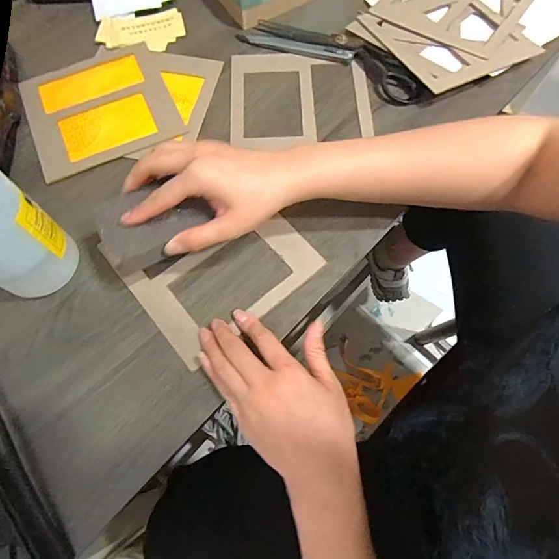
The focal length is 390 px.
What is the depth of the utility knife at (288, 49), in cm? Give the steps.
Edges: (236, 35), (353, 59)
Physical size across the line of sight ≈ 15.6 cm
Size in the image = √((353 − 236)² + (59 − 35)²) = 119 px
Depth = focal length × physical size / size in the image = 390 × 15.6 / 119 = 51.1 cm
